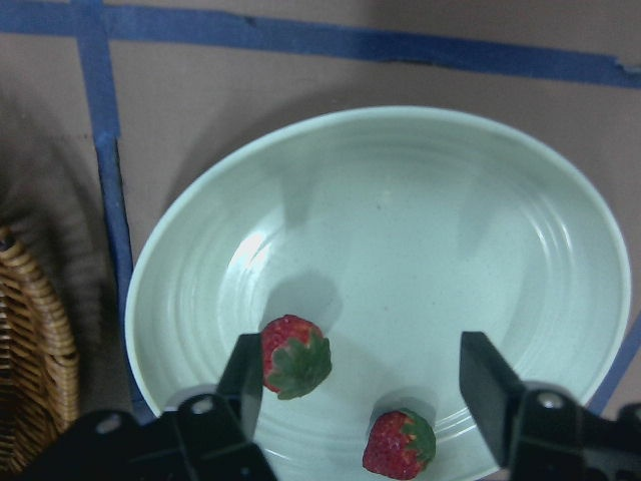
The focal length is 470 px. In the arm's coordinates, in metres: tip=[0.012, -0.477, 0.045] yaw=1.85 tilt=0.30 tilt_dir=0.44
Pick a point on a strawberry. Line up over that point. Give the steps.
Strawberry: at (296, 356)
Spot straight below the gripper: (352, 286)
Gap right in the picture ≈ -0.023 m
Gap up in the picture ≈ -0.019 m
Picture right, in the arm's axes = (cos(yaw), sin(yaw)) = (cos(1.85), sin(1.85)) = (-0.276, 0.961)
Picture up, in the arm's axes = (-sin(yaw), cos(yaw)) = (-0.961, -0.276)
Move = gap right × picture right + gap up × picture up = -0.023 × (-0.276, 0.961) + (-0.019) × (-0.961, -0.276) = (0.025, -0.017) m
Target = tip + move = (0.012, -0.477) + (0.025, -0.017) = (0.037, -0.494) m
Length of the move = √(0.025² + (-0.017)²) = 0.030 m
Lined up to begin with (within 0.02 m)? 0.030 ≥ 0.02, so no
